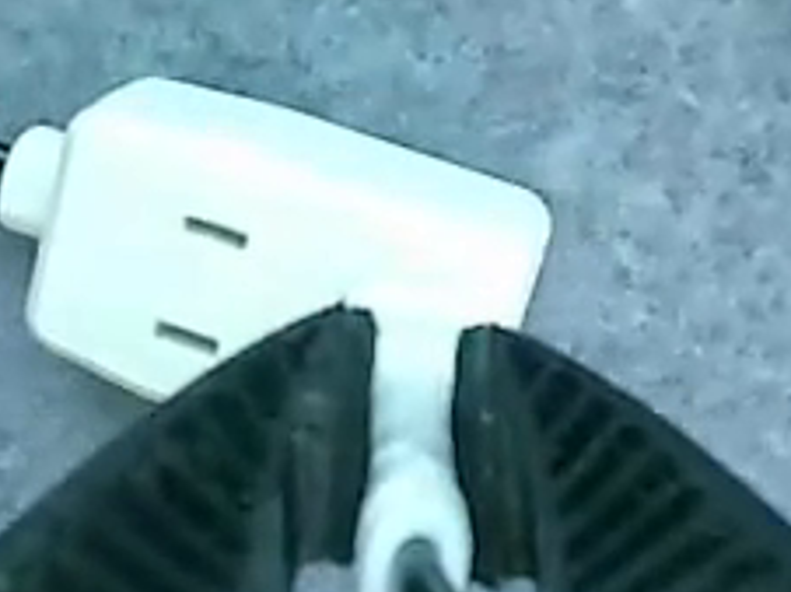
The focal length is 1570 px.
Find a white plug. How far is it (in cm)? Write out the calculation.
Location: (201, 218)
Edge pixels: (36, 262), (475, 172)
Apparent span = √((475 - 36)² + (262 - 172)²) = 448 px
Actual span ≈ 4.7 cm
Distance = focal length · actual span / apparent span = 1570 · 4.7 / 448 = 16.5 cm
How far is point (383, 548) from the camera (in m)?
0.11
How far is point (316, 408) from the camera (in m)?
0.12
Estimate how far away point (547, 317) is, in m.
0.17
